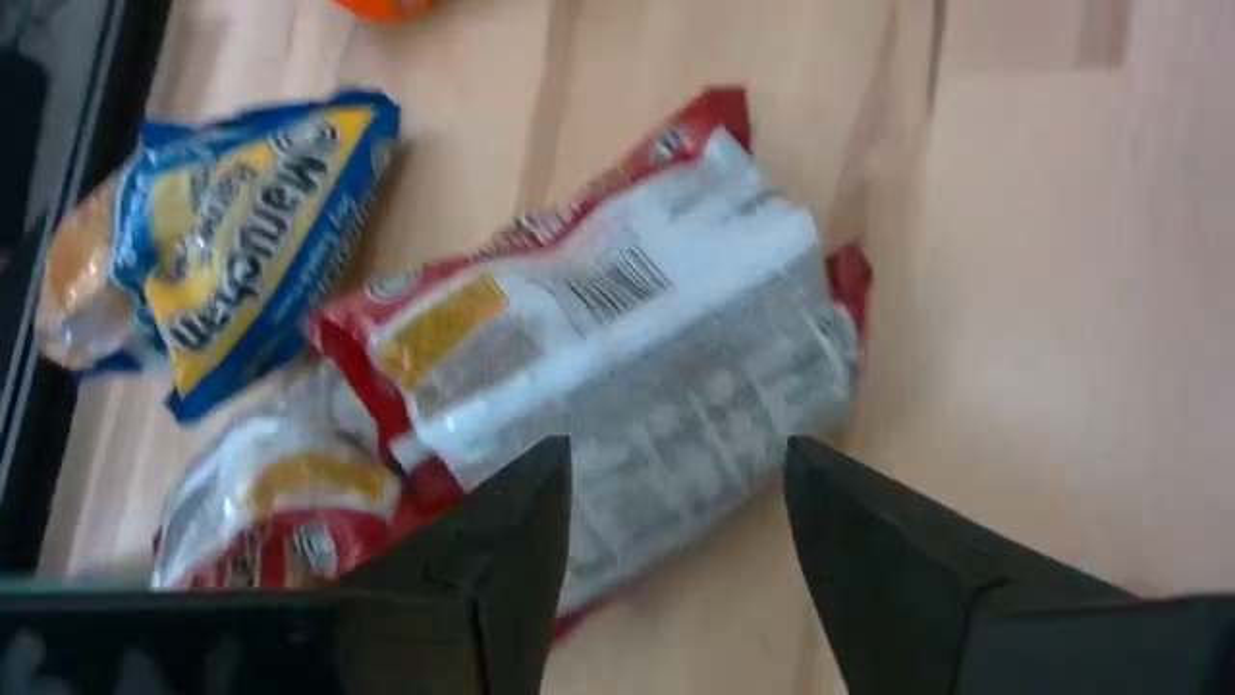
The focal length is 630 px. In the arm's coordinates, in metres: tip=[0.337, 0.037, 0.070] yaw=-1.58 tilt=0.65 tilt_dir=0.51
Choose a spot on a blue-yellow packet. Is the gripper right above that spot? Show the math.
Blue-yellow packet: pixel (234, 240)
Spot straight below the gripper: (737, 469)
Error right in the picture ~ -0.152 m
Error up in the picture ~ 0.073 m
Picture right, in the arm's axes = (cos(yaw), sin(yaw)) = (cos(-1.58), sin(-1.58)) = (-0.009, -1.000)
Picture up, in the arm's axes = (-sin(yaw), cos(yaw)) = (1.000, -0.009)
Move = error right * picture right + error up * picture up = -0.152 * (-0.009, -1.000) + 0.073 * (1.000, -0.009) = (0.074, 0.151) m
Target = tip + move = (0.337, 0.037) + (0.074, 0.151) = (0.411, 0.188) m
Length of the move = sqrt(0.074**2 + 0.151**2) = 0.168 m
Lined up (within 0.02 m)? 0.168 >= 0.02, so no
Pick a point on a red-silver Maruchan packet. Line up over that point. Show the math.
Red-silver Maruchan packet: pixel (618, 367)
Spot straight below the gripper: (737, 469)
Error right in the picture ~ -0.023 m
Error up in the picture ~ 0.024 m
Picture right, in the arm's axes = (cos(yaw), sin(yaw)) = (cos(-1.58), sin(-1.58)) = (-0.009, -1.000)
Picture up, in the arm's axes = (-sin(yaw), cos(yaw)) = (1.000, -0.009)
Move = error right * picture right + error up * picture up = -0.023 * (-0.009, -1.000) + 0.024 * (1.000, -0.009) = (0.024, 0.023) m
Target = tip + move = (0.337, 0.037) + (0.024, 0.023) = (0.361, 0.060) m
Length of the move = sqrt(0.024**2 + 0.023**2) = 0.033 m
Already lined up (within 0.02 m)? 0.033 >= 0.02, so no
